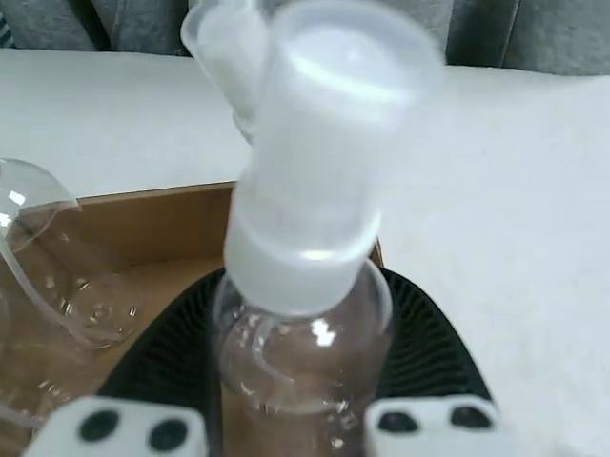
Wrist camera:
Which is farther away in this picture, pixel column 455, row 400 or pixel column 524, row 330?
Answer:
pixel column 524, row 330
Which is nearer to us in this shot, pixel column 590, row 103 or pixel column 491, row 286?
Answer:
pixel column 491, row 286
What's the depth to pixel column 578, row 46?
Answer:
about 30.8 cm
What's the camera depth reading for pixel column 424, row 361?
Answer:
about 9.4 cm
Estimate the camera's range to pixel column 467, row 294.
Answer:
about 21.9 cm
